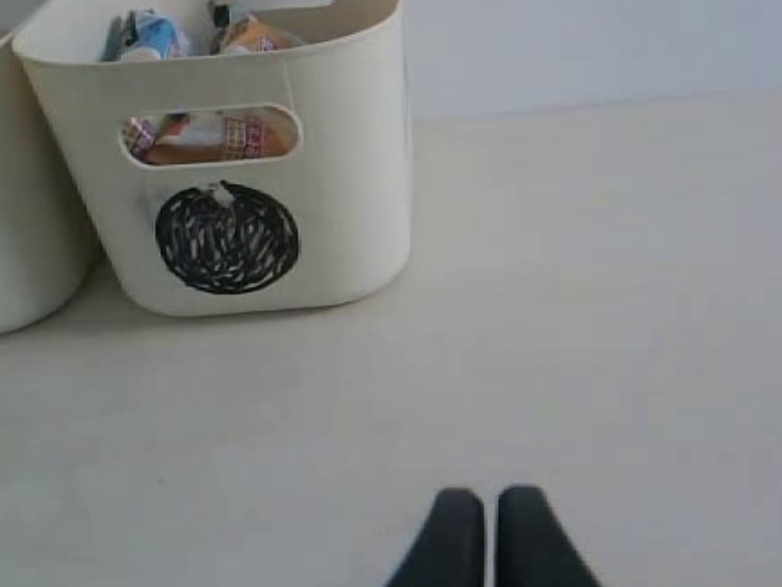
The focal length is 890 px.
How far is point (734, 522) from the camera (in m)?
0.340
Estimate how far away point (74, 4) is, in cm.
47.7
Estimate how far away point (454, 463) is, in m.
0.374
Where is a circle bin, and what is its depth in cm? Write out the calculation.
Location: (306, 226)
Endpoints: (55, 133), (406, 110)
Span in the image = sqrt((406 - 55)^2 + (133 - 110)^2) = 352 px
Real span ≈ 16.2 cm
Distance from the camera = focal length * real span / span in the image = 890 * 16.2 / 352 = 41.0 cm
